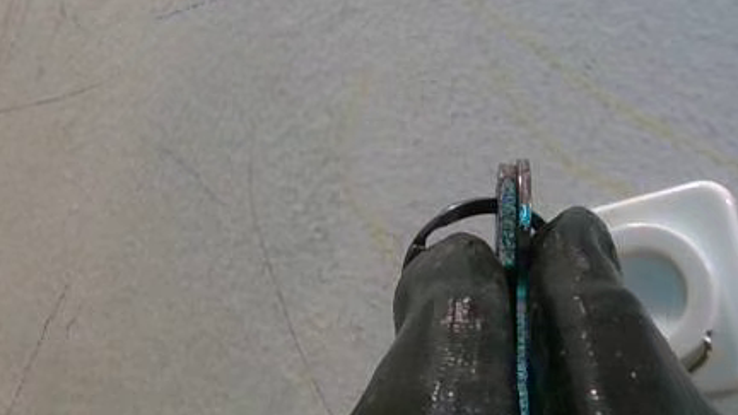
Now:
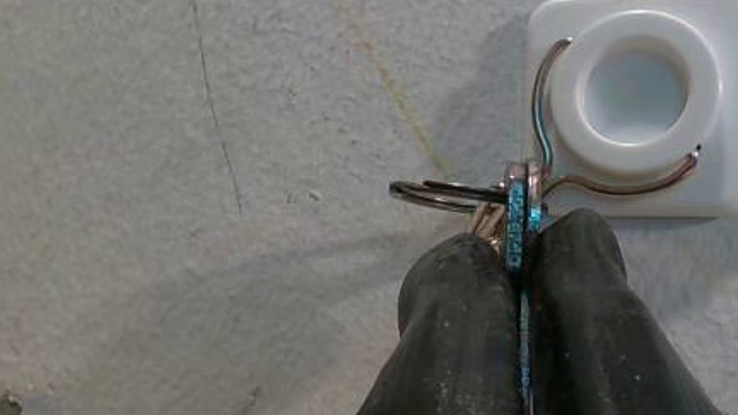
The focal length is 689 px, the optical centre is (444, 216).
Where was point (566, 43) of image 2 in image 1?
hidden
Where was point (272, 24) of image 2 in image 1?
[334, 271]
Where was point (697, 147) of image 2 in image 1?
[708, 333]
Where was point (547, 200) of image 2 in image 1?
hidden
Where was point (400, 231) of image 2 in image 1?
out of view
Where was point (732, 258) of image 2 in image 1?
out of view
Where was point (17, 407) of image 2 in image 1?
out of view
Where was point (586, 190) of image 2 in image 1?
hidden
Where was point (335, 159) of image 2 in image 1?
hidden
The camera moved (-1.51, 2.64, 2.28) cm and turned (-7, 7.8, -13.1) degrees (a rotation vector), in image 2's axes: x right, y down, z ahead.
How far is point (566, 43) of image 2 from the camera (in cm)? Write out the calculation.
In image 1: hidden, so can't triangulate
Depth by eye ≈ 12.3 cm
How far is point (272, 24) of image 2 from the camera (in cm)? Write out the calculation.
In image 1: (334, 271)
Lens distortion: small
Corrected for the turn = (334, 271) rotated by (7, -7.8, 13.1) degrees = (235, 150)
Disparity in y = 150 - 24 = 126 px
Pixels from centre = 150 - 216 = -66 px
Depth = (focal length * move down - pixels from centre * move ahead) / disparity = (689 * 2.64 - (-66) * 2.28) / 126 = (1818.96 - (-150.48)) / 126 = 1969.44 / 126 = 15.6 cm
